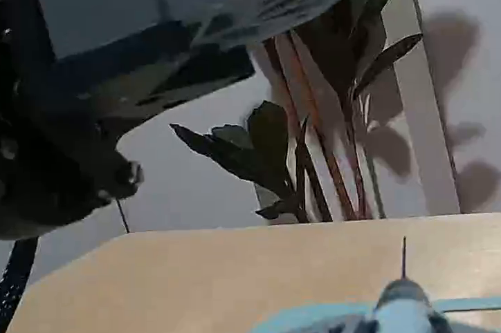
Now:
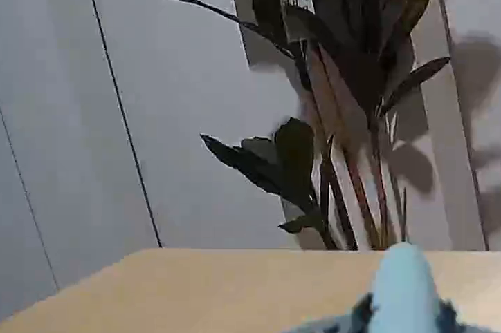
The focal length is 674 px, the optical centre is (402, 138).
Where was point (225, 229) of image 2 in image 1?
[199, 220]
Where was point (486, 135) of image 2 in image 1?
[460, 113]
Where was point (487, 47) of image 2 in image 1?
[457, 23]
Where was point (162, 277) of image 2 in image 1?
[147, 259]
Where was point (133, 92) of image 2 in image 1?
hidden
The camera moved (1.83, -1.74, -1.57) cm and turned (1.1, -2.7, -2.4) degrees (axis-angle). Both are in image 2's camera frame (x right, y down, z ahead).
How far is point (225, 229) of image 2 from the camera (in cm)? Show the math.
In image 1: (199, 220)
Lens distortion: small
With the camera's turn undone = (199, 220) rotated by (-1.1, 2.7, 2.4) degrees = (229, 224)
Shift in y = 224 - 229 = -5 px, too small to triangulate
Estimated depth: about 226.3 cm
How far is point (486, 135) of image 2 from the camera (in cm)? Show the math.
In image 1: (460, 113)
Lens distortion: small
With the camera's turn undone = (460, 113) rotated by (-1.1, 2.7, 2.4) degrees = (493, 129)
Shift in x = 493 - 486 = 7 px, too small to triangulate
Estimated depth: about 172.8 cm
